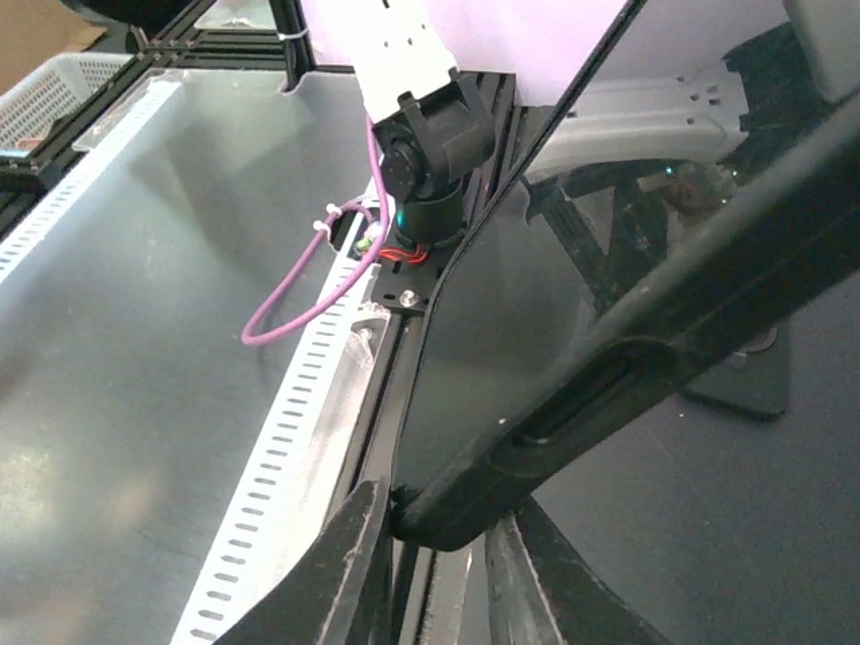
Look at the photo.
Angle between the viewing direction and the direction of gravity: 37 deg
